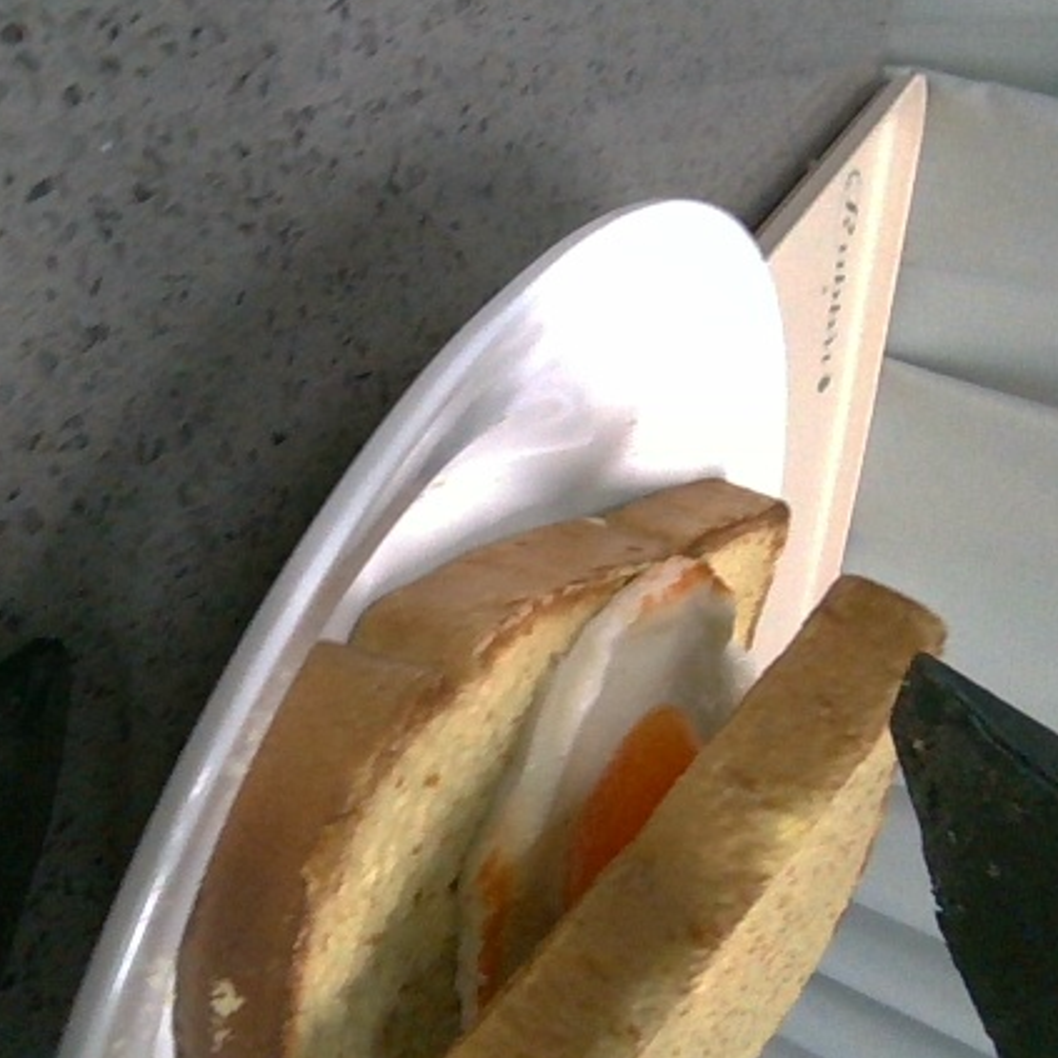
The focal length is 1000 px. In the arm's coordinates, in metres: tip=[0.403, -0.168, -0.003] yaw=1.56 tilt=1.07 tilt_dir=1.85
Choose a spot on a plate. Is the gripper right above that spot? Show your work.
Plate: pixel (619, 373)
Spot straight below the gripper: (177, 628)
Offset right in the picture ≈ 0.076 m
Offset up in the picture ≈ 0.025 m
Picture right, in the arm's axes = (cos(yaw), sin(yaw)) = (cos(1.56), sin(1.56)) = (0.011, 1.000)
Picture up, in the arm's axes = (-sin(yaw), cos(yaw)) = (-1.000, 0.011)
Move = offset right * picture right + offset up * picture up = 0.076 * (0.011, 1.000) + 0.025 * (-1.000, 0.011) = (-0.024, 0.076) m
Target = tip + move = (0.403, -0.168) + (-0.024, 0.076) = (0.379, -0.092) m
Distance to move = sqrt((-0.024)^2 + 0.076^2) = 0.080 m
Lined up (within 0.02 m)? 0.080 >= 0.02, so no
